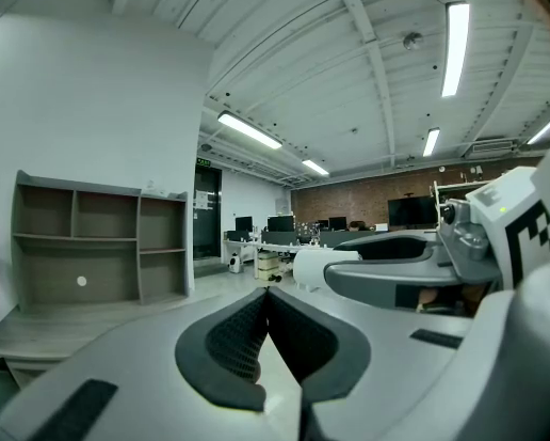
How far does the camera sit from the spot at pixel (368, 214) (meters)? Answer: 4.47 m.
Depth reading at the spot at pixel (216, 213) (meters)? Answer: 4.07 m.
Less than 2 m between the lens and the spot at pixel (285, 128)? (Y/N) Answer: N.
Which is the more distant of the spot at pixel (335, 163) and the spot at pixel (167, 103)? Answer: The spot at pixel (335, 163).
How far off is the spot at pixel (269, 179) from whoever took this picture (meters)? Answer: 4.97 m.
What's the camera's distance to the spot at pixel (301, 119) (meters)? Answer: 2.41 m.
